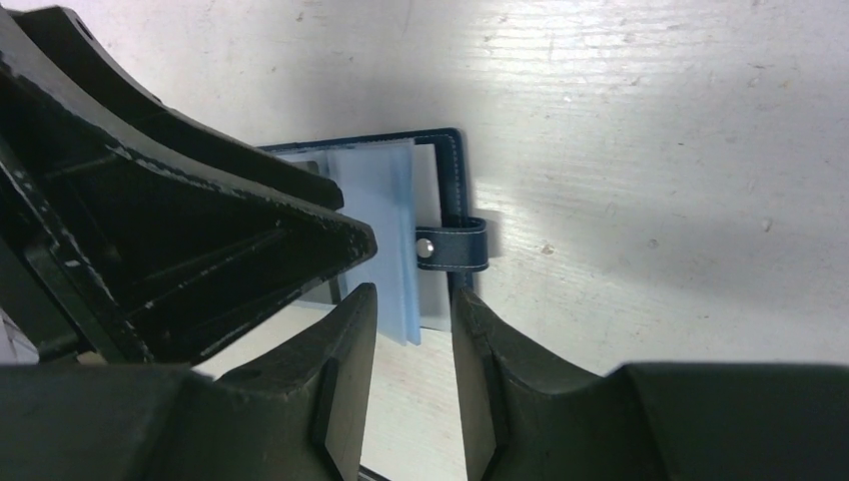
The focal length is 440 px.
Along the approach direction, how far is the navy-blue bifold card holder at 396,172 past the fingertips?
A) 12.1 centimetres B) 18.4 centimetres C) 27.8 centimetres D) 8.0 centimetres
D
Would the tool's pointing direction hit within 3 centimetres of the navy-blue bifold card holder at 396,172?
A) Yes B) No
A
